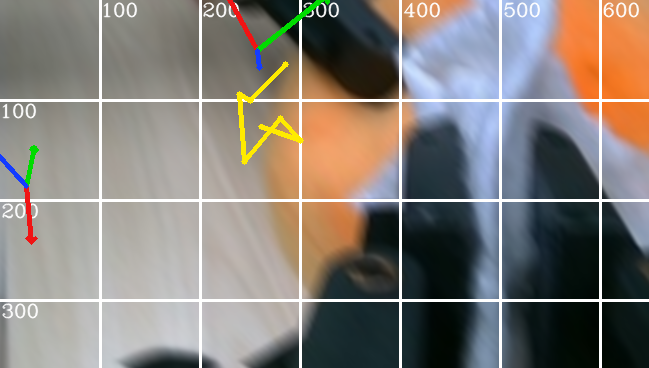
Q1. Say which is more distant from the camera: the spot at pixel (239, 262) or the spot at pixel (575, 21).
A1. spot at pixel (239, 262)

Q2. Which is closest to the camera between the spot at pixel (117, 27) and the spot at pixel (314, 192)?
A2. spot at pixel (314, 192)

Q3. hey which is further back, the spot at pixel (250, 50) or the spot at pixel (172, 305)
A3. spot at pixel (250, 50)

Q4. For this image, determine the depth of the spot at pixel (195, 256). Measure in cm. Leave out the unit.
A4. 23.1

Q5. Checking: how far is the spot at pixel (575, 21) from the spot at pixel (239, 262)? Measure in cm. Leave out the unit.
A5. 14.4

